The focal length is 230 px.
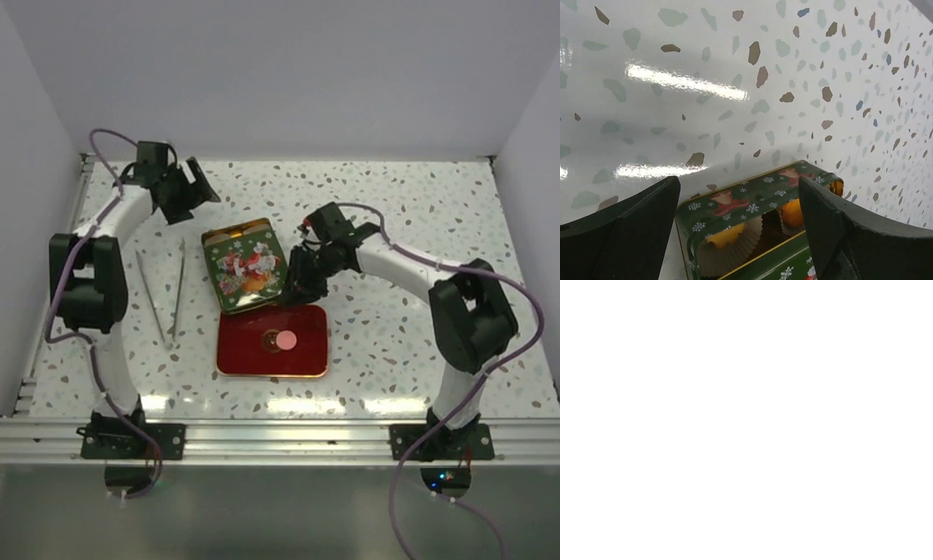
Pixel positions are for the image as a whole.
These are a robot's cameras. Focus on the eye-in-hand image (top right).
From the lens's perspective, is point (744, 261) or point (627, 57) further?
point (744, 261)

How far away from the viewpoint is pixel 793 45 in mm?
230

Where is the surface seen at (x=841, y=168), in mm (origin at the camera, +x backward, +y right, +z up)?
(-330, 139, -41)

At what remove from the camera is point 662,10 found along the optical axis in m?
0.164

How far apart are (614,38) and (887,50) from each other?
331 mm

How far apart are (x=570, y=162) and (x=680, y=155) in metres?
0.077

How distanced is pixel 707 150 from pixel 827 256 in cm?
14.3

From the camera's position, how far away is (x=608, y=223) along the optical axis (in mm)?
76

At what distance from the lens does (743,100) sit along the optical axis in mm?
218

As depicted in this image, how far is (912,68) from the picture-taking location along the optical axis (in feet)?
1.173

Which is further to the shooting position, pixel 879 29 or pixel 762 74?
pixel 879 29

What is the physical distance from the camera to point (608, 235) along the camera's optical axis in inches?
2.85

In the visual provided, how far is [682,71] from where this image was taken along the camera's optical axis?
183 millimetres

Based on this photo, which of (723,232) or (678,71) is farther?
(723,232)

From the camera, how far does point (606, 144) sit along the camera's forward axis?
169 mm

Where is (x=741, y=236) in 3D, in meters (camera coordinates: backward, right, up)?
(-0.230, -0.005, -0.098)

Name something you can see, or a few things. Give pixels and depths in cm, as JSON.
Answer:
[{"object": "tin", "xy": [747, 196], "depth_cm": 21.3}, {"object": "yellow cookie", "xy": [726, 236], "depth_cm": 22.3}, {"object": "orange cookie", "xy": [793, 213], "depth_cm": 25.1}]

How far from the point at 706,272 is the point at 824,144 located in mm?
200
